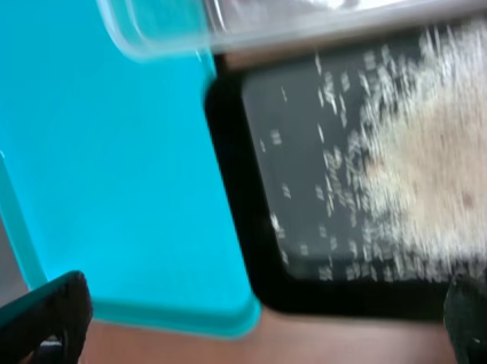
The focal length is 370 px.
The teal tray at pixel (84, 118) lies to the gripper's left.
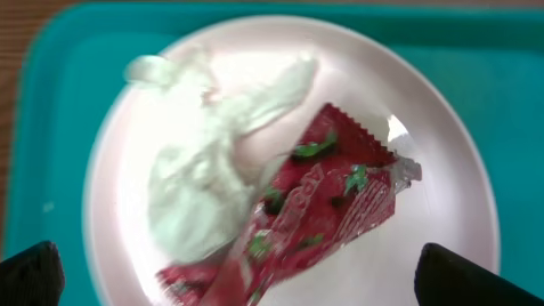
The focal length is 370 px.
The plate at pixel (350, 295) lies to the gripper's right.
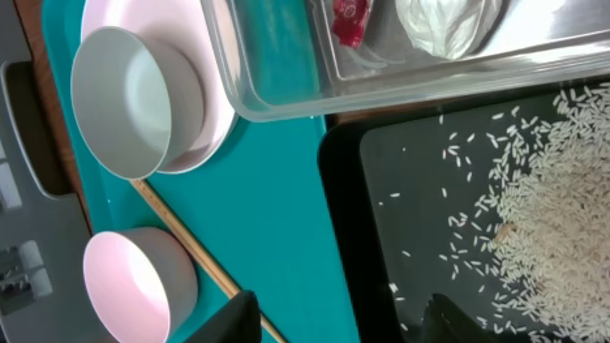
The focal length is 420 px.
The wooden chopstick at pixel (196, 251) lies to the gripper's left.
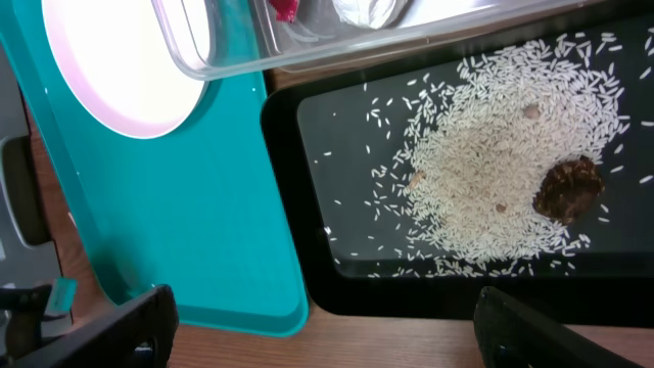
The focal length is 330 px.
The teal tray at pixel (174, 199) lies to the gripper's left.
